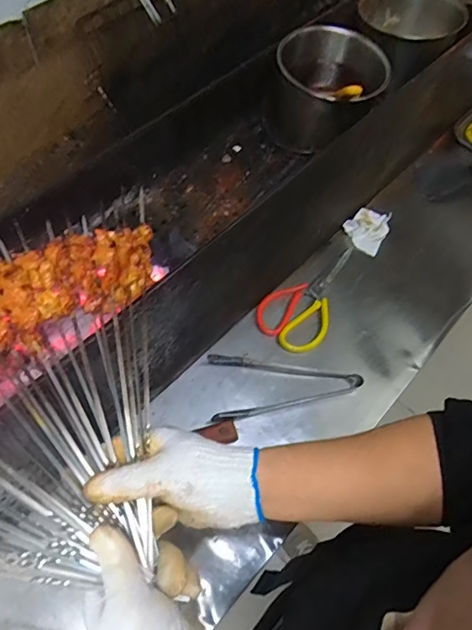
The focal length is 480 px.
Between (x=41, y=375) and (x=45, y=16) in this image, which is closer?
(x=41, y=375)

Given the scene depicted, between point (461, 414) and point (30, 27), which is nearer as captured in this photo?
point (461, 414)

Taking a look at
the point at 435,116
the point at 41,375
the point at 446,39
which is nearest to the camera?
the point at 41,375

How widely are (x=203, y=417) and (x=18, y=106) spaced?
0.615 metres

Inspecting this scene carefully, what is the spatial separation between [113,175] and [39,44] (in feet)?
1.258

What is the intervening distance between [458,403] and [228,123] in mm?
532

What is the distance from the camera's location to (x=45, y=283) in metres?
0.462

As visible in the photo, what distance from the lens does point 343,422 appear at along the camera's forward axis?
0.731 meters

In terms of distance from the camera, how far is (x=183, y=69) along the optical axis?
949mm

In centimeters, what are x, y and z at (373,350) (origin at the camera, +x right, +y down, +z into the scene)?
(21.4, 5.6, 75.4)

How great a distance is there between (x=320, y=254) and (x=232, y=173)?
22.9 cm

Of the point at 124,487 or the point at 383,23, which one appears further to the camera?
the point at 383,23

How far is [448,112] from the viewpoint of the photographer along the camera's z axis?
3.435ft

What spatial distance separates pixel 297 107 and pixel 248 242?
0.258m

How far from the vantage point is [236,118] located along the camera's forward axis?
75.1 cm

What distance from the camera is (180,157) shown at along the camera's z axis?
0.707 metres

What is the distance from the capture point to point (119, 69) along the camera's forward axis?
37.54 inches

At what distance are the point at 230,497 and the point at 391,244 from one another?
604 millimetres

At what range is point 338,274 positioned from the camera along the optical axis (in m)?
0.809

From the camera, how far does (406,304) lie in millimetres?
868

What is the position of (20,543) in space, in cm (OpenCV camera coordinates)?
(-17.1, 18.2, 38.5)

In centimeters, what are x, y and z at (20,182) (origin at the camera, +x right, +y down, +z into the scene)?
(-38.2, -23.5, 85.8)

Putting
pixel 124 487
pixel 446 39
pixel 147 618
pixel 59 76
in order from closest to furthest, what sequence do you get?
pixel 147 618 → pixel 124 487 → pixel 446 39 → pixel 59 76
